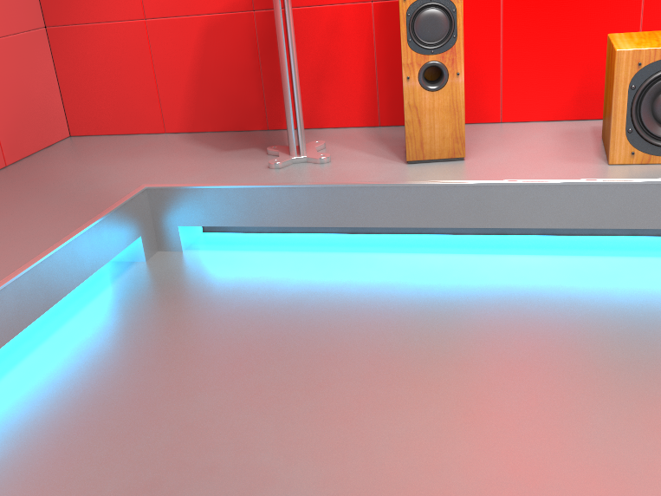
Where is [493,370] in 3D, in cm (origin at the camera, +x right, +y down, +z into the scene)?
(40, 30, 188)

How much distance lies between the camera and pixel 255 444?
1.68 m

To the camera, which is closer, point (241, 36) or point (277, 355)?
point (277, 355)

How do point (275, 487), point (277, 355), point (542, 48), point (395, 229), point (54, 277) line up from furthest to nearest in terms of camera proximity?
point (542, 48) → point (395, 229) → point (54, 277) → point (277, 355) → point (275, 487)

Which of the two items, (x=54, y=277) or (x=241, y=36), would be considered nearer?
(x=54, y=277)

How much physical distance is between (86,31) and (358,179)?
162 centimetres

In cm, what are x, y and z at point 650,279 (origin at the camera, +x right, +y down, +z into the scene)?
(94, 9, 228)

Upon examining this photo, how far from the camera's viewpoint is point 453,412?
1736 mm

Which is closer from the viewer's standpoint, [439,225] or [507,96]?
[439,225]

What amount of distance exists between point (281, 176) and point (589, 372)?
4.28 ft

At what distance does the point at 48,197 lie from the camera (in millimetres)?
2743

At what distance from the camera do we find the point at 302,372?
6.40ft

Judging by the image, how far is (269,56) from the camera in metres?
3.28

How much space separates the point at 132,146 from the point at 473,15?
152 centimetres

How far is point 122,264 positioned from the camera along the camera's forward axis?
2.76 metres

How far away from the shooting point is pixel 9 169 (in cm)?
317

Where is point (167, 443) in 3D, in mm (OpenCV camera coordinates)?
(-369, 442, 1714)

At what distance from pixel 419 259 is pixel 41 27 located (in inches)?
82.2

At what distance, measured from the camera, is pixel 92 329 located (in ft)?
7.49

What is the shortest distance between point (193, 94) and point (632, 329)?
218cm

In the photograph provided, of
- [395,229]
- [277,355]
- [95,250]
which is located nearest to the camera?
[277,355]

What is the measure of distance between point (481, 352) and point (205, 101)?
196cm

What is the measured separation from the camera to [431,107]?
2637 millimetres
